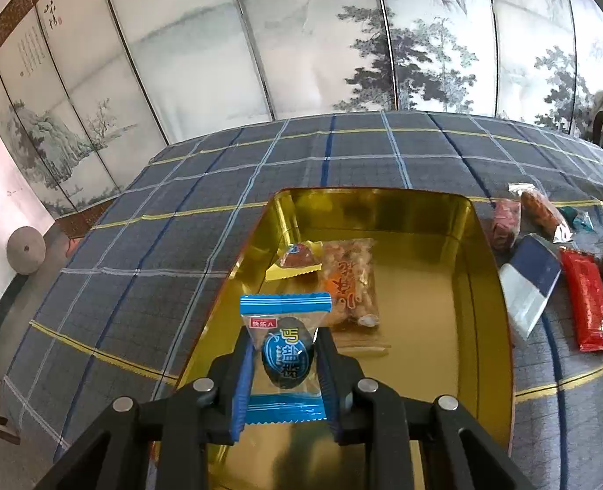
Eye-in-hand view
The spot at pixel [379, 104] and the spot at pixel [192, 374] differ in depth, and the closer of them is the spot at pixel [192, 374].
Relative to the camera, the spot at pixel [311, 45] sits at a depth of 30.7 inches.
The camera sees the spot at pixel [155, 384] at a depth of 6.8 inches.
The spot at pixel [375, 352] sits 6.7 inches from the camera.
